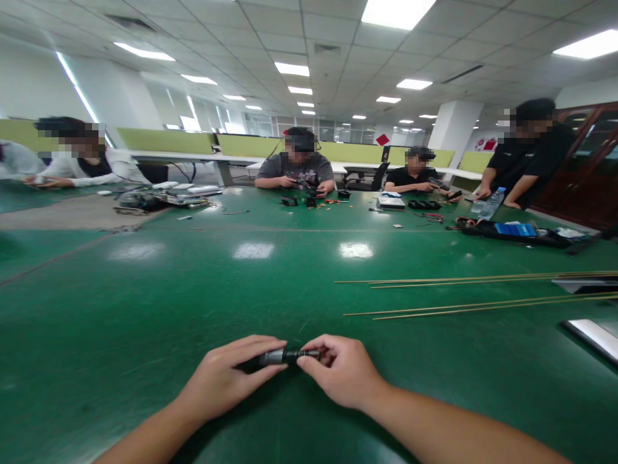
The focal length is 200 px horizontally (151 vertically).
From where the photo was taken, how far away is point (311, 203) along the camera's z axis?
1170 mm

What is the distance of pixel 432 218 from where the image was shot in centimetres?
95.5

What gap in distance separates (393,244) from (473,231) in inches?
16.88

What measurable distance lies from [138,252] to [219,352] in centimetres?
60.8

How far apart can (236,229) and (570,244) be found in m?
1.413

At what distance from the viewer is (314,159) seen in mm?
1536

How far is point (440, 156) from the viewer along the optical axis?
11.084ft

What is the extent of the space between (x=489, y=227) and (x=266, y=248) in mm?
961

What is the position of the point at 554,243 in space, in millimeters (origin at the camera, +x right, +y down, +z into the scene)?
(1039, 64, 658)

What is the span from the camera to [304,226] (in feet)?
2.922

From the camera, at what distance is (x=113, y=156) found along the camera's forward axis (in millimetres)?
1739

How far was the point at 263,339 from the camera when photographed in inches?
12.74

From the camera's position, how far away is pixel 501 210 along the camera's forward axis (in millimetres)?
1173

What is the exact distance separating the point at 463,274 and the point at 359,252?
331 millimetres

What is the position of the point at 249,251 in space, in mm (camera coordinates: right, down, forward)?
(-183, 85, 698)

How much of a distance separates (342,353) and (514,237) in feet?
3.160

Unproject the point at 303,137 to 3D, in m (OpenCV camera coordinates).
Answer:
(-0.029, -0.933, 1.534)

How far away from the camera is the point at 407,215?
984 millimetres
